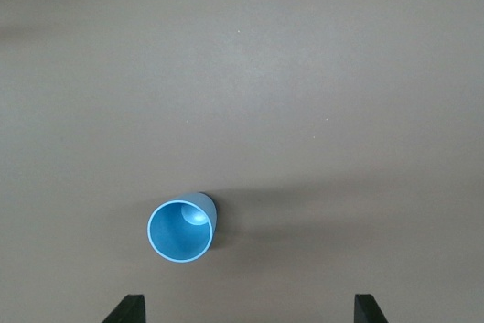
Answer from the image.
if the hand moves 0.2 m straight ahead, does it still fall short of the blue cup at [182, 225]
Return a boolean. true
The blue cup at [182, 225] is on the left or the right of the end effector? left
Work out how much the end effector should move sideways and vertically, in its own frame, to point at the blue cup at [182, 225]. left: 0.123 m, down: 0.053 m
